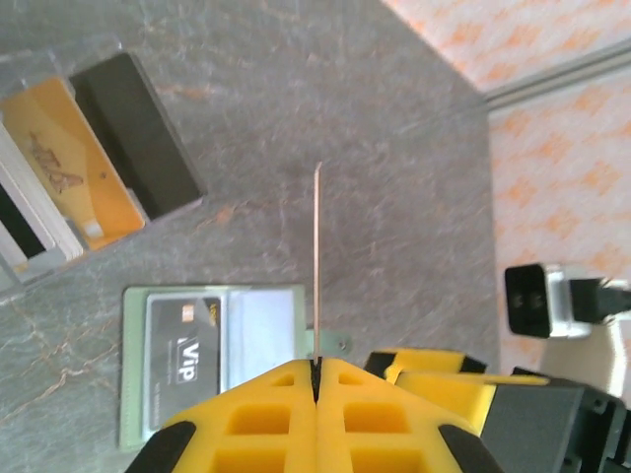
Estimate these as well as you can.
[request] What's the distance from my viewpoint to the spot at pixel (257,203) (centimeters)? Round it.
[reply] 34
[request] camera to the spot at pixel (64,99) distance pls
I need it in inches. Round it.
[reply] 8
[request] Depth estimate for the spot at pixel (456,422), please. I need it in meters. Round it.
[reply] 0.06
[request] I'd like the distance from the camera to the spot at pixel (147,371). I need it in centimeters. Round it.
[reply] 26
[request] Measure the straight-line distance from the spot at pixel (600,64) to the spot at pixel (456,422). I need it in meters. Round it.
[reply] 0.82
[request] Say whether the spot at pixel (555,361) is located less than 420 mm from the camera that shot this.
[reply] yes
